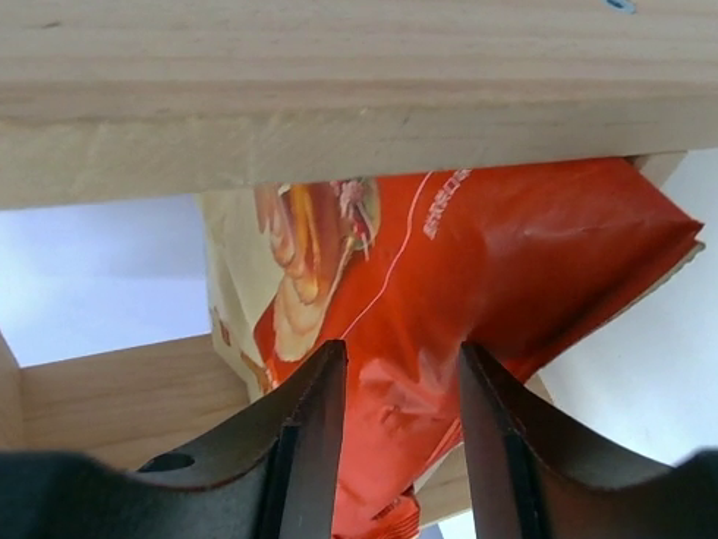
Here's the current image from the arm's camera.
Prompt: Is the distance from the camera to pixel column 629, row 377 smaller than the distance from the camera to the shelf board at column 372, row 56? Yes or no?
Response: No.

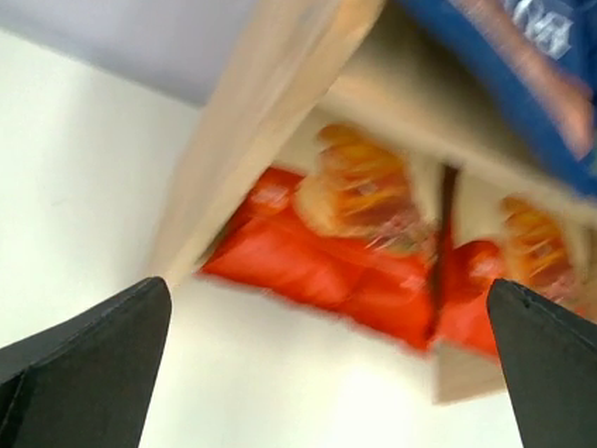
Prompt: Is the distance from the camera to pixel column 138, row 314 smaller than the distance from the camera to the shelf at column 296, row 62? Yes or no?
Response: Yes.

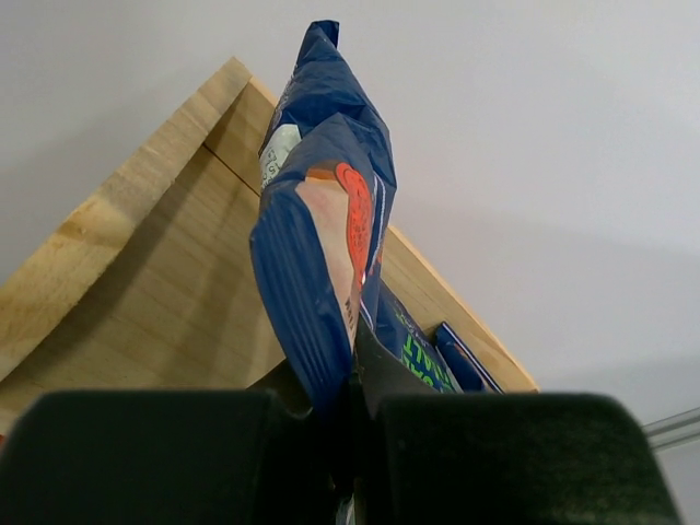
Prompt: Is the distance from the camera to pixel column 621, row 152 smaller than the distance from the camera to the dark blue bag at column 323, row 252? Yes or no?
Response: No.

